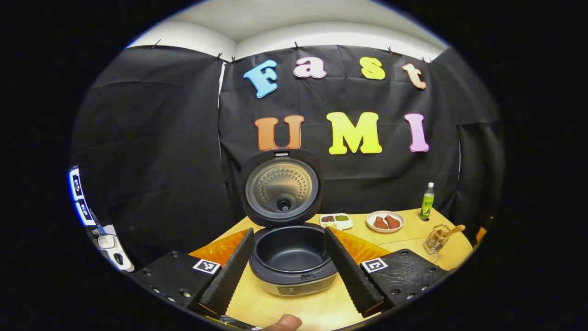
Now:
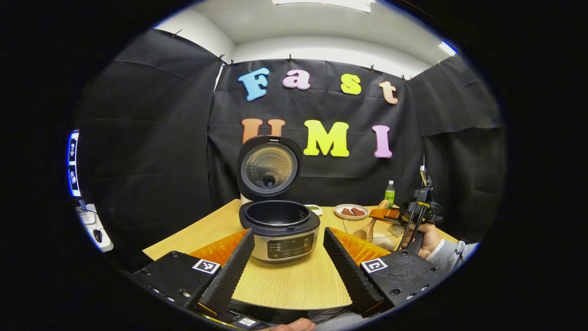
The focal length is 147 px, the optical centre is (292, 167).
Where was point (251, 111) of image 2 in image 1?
[264, 109]
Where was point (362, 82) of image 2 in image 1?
[383, 65]
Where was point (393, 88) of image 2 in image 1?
[418, 71]
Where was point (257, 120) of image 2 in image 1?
[272, 118]
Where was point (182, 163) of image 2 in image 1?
[196, 175]
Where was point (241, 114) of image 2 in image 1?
[253, 114]
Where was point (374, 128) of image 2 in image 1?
[406, 117]
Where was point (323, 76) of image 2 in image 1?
[338, 61]
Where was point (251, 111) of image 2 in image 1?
[264, 110]
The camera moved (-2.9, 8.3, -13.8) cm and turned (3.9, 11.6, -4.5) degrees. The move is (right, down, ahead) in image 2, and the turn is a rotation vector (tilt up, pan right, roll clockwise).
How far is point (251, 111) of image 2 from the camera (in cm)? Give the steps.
In image 1: (264, 110)
Lens distortion: too large to triangulate
Depth by eye ~ 104.8 cm
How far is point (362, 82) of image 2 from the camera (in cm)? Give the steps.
In image 1: (383, 65)
Lens distortion: too large to triangulate
Depth by eye ~ 95.5 cm
